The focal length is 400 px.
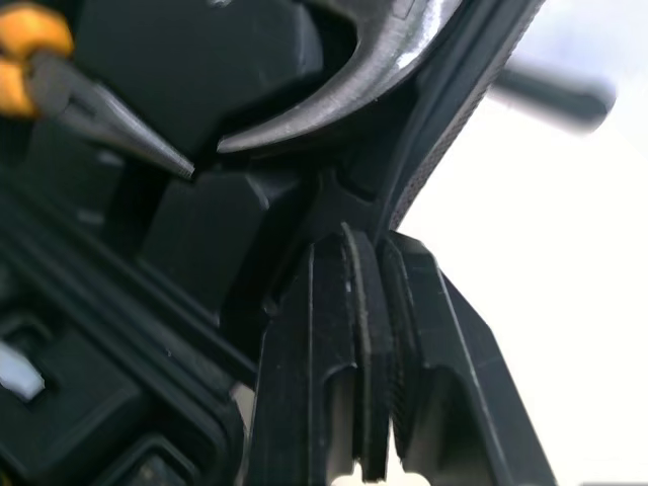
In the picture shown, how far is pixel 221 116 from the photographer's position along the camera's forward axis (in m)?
0.10

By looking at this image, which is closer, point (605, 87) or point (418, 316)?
point (418, 316)

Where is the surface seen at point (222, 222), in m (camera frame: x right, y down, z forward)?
(-0.026, -0.006, 0.104)

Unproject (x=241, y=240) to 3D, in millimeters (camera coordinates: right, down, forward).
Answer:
(-21, -1, 103)

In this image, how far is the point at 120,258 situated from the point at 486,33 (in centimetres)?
11.2

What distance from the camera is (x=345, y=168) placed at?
0.353 ft

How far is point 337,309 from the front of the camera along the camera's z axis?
0.211 feet

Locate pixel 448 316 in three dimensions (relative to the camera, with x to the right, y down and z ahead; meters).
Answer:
(0.020, 0.011, 0.063)

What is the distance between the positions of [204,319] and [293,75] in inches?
2.73

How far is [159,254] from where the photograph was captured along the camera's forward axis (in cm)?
11.6

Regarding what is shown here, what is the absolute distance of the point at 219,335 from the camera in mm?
113

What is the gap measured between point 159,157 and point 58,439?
2.95 inches

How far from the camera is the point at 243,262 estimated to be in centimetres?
10.6

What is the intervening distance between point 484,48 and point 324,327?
0.216 ft

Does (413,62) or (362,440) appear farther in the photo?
(413,62)

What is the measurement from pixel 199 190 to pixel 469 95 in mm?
68

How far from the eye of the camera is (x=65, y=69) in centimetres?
10.9

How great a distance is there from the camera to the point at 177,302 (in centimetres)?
11.4

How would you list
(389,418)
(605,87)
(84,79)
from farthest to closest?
(605,87) → (84,79) → (389,418)

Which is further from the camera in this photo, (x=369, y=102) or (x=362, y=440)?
(x=369, y=102)

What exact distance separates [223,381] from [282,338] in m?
0.06

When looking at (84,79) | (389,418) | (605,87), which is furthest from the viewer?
(605,87)

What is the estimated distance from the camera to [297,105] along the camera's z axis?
9.0cm
